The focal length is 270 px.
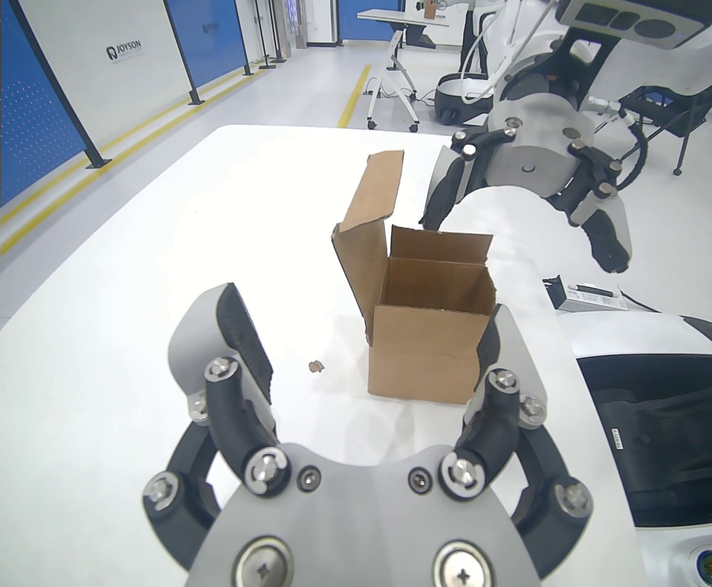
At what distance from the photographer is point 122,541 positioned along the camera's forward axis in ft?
0.498

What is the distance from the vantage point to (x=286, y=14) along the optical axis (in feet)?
12.910

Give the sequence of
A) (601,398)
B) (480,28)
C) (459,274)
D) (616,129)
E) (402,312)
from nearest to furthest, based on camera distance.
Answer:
(402,312)
(459,274)
(601,398)
(480,28)
(616,129)

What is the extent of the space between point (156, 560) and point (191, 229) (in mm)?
348

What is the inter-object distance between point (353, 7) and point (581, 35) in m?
6.431

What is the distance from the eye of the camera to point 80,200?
1.594 meters

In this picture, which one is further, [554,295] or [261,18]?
[261,18]

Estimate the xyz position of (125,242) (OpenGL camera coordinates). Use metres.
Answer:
(-0.316, 0.070, -0.339)

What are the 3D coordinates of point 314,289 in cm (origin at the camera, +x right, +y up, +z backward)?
(-5.3, 0.6, -29.5)

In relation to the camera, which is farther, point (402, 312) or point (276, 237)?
point (276, 237)

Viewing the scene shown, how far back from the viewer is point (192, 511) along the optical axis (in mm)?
61

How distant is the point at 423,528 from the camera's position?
0.159 ft

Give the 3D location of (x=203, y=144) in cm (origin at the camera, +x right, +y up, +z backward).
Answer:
(-33.6, 31.4, -54.0)

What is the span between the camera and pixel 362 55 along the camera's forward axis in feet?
14.287

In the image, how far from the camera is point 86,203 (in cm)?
157.0

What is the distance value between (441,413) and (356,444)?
0.234 feet

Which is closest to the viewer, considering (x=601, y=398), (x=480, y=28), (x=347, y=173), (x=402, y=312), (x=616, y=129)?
(x=402, y=312)

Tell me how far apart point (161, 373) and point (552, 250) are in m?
1.582

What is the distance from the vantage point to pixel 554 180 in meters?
0.182

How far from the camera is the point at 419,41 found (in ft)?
6.215

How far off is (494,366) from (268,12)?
582.9cm

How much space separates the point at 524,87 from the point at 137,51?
3.240m

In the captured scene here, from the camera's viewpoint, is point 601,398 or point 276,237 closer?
point 276,237
